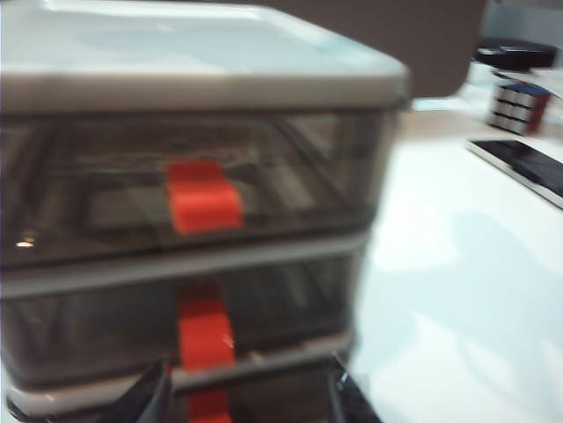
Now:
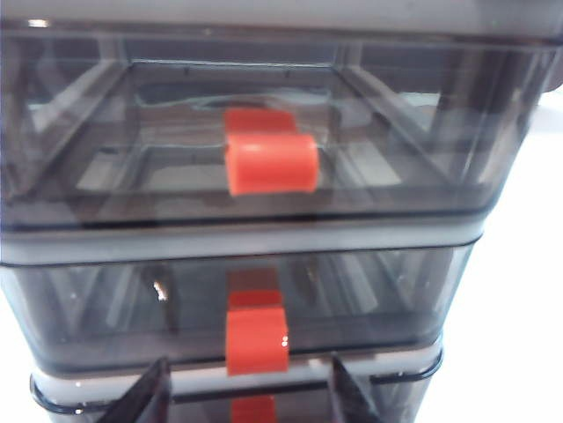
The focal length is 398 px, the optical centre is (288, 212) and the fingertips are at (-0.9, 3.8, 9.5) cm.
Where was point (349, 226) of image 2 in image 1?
[275, 243]
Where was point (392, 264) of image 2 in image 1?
[313, 267]
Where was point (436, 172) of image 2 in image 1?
[338, 195]
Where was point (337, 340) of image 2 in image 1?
[272, 335]
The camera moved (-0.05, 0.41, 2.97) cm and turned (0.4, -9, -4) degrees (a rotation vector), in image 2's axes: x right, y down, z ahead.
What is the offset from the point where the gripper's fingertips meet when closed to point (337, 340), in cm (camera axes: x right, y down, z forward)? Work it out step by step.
Match in image 1: (272, 335)
Lens distortion: small
With the camera's turn undone = (272, 335) rotated by (-0.4, 9, 4) degrees = (326, 339)
Parallax in x = 326 − 337 = -11 px
Pixels from centre = 326 − 288 = 38 px
Depth = (focal length × move right − pixels from centre × move ahead) ÷ parallax = (398 × (-0.05) − 38 × 2.97) ÷ (-11) = (-19.9 − 112.86) ÷ (-11) = -132.76 ÷ (-11) = 12.1 cm
Right of the camera = (x − centre x) × depth ÷ focal length = (337 − 288) × 12.1 ÷ 398 = 1.5 cm
Down from the camera = (y − centre y) × depth ÷ focal length = (340 − 212) × 12.1 ÷ 398 = 3.9 cm
Offset = (right, down, depth) − fingertips = (1.5, 3.9, 12.1) − (-0.9, 3.8, 9.5) = (2.4, 0.1, 2.6) cm
Is that point where the fingertips would close? no
